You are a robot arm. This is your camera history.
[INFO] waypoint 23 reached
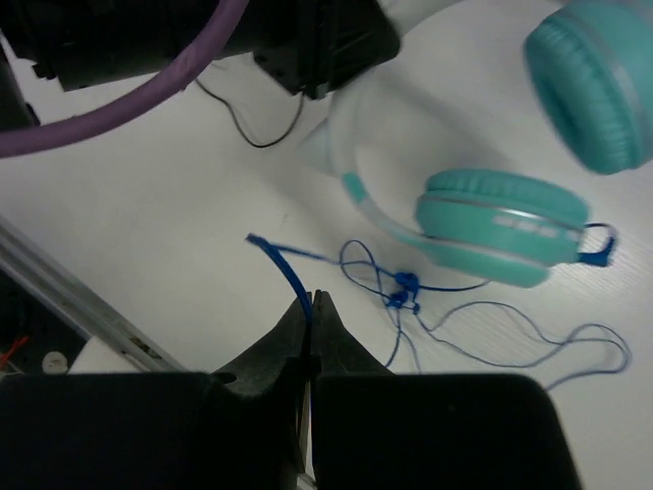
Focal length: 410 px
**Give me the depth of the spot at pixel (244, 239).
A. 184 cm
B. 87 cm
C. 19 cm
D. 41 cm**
D

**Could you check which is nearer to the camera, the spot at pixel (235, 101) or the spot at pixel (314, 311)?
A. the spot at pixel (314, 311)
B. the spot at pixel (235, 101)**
A

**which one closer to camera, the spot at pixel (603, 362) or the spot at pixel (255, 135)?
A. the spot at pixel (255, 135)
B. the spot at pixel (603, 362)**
B

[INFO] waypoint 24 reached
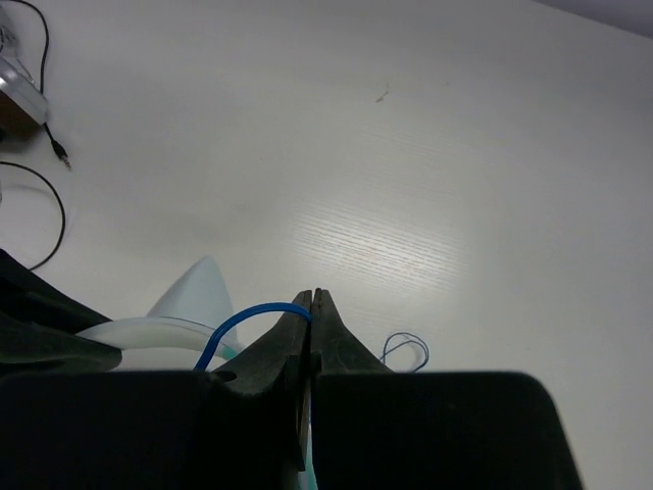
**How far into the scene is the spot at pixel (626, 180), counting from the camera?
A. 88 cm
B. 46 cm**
B

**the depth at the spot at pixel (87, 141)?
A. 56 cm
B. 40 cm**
B

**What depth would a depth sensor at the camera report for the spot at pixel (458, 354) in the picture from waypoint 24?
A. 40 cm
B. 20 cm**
A

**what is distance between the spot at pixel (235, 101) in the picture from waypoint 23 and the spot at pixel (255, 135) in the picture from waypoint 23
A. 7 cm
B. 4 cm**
B

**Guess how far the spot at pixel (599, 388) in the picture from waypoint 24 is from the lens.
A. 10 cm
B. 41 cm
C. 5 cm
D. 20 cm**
B

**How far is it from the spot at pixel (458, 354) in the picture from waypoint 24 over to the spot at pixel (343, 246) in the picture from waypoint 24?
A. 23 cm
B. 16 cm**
B

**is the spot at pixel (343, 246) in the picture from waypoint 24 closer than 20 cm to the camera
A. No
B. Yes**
A

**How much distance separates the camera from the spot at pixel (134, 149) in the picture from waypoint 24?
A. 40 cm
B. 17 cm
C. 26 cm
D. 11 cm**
A

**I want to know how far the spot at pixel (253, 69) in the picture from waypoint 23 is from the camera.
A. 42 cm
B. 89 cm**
A

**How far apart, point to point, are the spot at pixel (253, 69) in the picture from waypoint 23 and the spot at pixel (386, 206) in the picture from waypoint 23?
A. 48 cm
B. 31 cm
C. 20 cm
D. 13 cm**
C

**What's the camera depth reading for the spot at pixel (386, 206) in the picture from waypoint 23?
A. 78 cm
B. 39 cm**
B

